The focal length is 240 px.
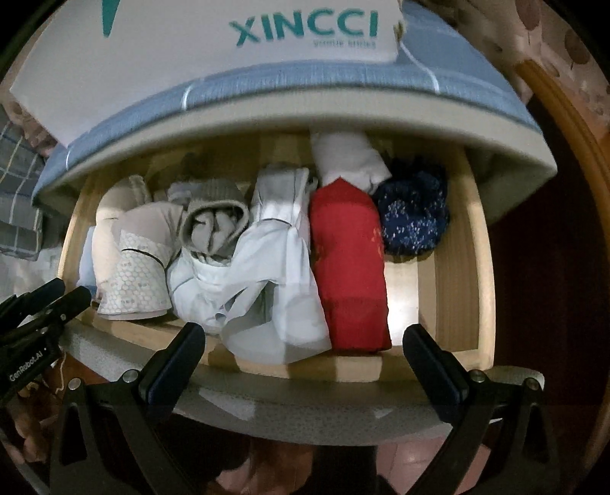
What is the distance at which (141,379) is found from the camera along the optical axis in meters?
0.058
